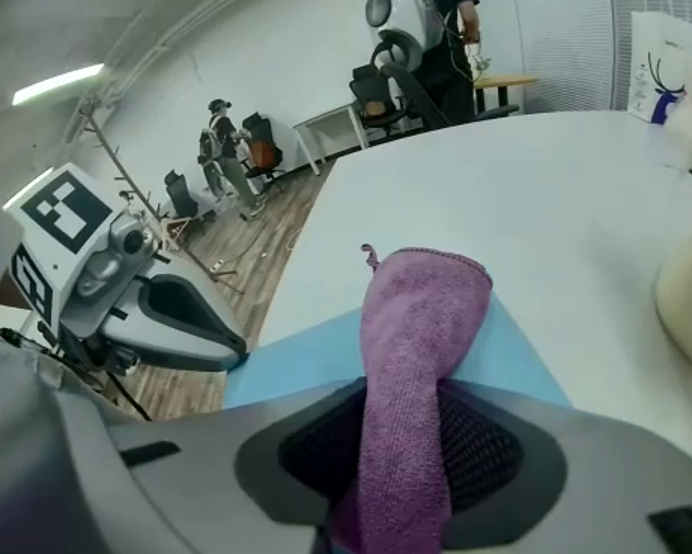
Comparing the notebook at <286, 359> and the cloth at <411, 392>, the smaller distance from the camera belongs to the cloth.
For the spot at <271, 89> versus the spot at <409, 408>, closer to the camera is the spot at <409, 408>.
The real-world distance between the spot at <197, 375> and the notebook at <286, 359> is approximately 180 cm.
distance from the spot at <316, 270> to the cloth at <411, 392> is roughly 17 cm
